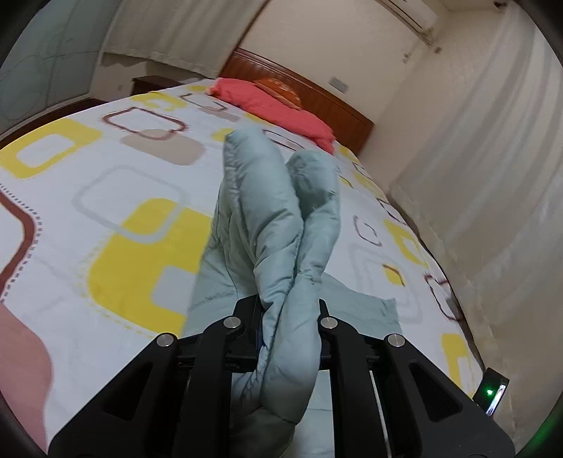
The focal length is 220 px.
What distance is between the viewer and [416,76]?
124.9 cm

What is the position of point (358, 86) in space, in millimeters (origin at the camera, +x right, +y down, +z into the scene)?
(667, -1246, 1517)

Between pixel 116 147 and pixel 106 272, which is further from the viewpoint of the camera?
pixel 116 147

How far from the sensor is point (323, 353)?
67 mm

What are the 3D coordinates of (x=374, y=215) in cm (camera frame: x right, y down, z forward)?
(37.4, -5.5, 82.7)

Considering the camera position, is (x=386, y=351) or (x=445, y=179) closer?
(x=386, y=351)

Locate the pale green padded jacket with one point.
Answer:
(282, 218)

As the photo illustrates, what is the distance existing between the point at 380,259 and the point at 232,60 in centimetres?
175.3

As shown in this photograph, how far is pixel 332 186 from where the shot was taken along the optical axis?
12.3 cm

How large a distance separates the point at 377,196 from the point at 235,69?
1437mm

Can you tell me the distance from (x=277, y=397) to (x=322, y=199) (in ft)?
0.33

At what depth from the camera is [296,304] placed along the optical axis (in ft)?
0.28

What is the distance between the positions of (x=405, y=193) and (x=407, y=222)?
0.16 metres

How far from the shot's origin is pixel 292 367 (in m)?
0.06

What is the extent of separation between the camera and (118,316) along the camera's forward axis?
163mm

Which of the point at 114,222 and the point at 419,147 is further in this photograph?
the point at 419,147

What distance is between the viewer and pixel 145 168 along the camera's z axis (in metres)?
0.34

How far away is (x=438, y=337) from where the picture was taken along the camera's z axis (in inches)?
16.69
